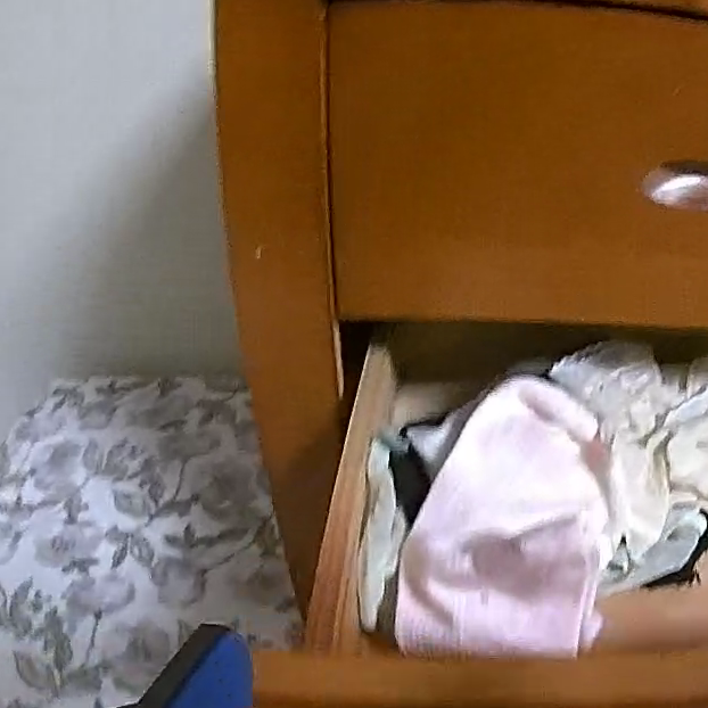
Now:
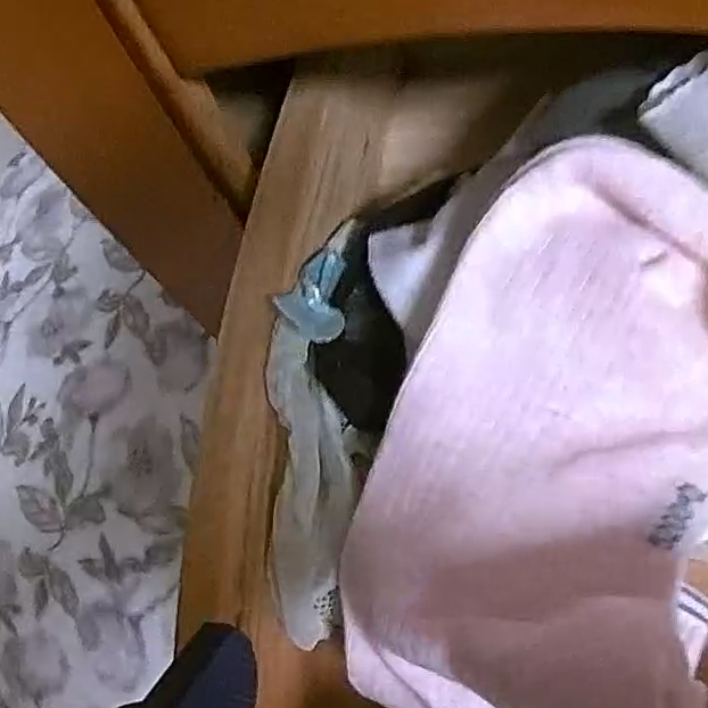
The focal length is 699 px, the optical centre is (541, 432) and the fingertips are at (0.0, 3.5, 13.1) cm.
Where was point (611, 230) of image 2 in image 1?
[535, 421]
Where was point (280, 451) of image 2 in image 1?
[368, 505]
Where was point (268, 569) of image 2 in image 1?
[361, 555]
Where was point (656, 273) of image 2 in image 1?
[558, 438]
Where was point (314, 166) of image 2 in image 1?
[380, 393]
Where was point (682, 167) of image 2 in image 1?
[569, 395]
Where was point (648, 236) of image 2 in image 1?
[553, 424]
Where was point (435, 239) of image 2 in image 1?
[446, 427]
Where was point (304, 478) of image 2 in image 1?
[383, 517]
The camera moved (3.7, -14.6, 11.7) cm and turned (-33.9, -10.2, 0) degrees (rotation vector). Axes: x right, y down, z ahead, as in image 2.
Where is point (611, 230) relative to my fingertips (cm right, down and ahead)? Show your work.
In image 1: (535, 421)
Lens distortion: small
With the camera's turn undone = (535, 421) rotated by (33.9, 10.2, 0) degrees = (677, -60)
Disparity in y = -60 − 230 = -290 px
Pixels from centre = -60 − 432 = -492 px
Depth = (focal length × move down − pixels from centre × move ahead) / disparity = (699 × (-14.6) − (-492) × 11.7) / (-290) = (-10205.4 − (-5756.4)) / (-290) = -4449 / (-290) = 15.3 cm
Right of the camera ≈ 1.6 cm
Down from the camera ≈ -4.6 cm
From the fingertips = (right, down, depth) − fingertips = (1.6, -4.6, 15.3) − (0.0, 3.5, 13.1) = (1.6, -8.1, 2.2) cm
Between the fingers? no
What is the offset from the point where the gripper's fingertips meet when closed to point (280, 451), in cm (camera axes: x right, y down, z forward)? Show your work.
In image 1: (368, 505)
Lens distortion: small
With the camera's turn undone = (368, 505) rotated by (33.9, 10.2, 0) degrees = (486, 65)
Disparity in y = 65 − 451 = -386 px
Pixels from centre = 65 − 432 = -367 px
Depth = (focal length × move down − pixels from centre × move ahead) / disparity = (699 × (-14.6) − (-367) × 11.7) / (-386) = (-10205.4 − (-4293.9)) / (-386) = -5911.5 / (-386) = 15.3 cm
Right of the camera ≈ -6.0 cm
Down from the camera ≈ 0.4 cm
From the fingertips = (right, down, depth) − fingertips = (-6.0, 0.4, 15.3) − (0.0, 3.5, 13.1) = (-6.0, -3.1, 2.2) cm
Between the fingers? no
